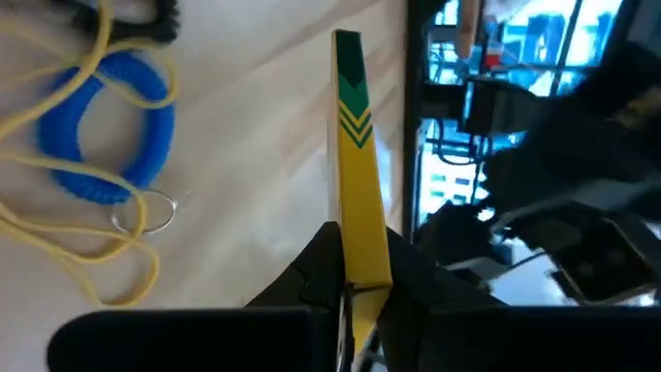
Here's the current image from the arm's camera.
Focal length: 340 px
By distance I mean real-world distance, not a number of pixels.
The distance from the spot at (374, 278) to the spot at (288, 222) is 7.9 inches.
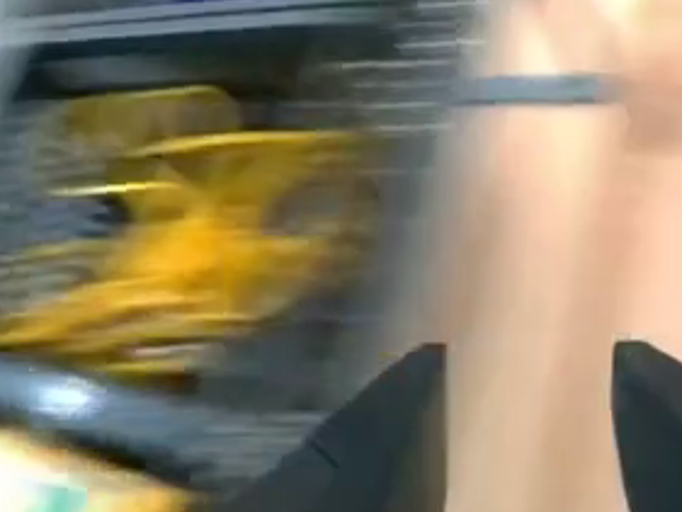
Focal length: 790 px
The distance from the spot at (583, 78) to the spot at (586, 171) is 2.1 inches.
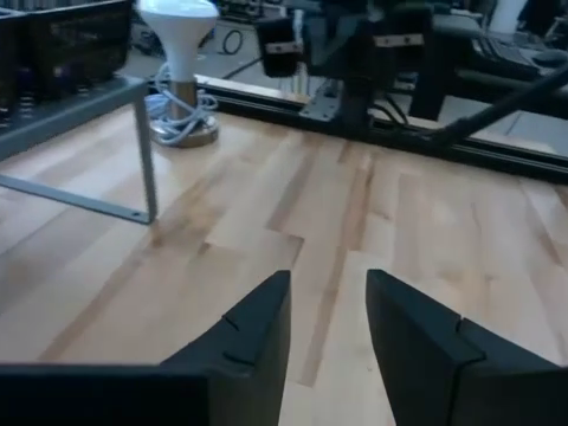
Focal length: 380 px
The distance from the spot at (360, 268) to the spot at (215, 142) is 11.9 inches.
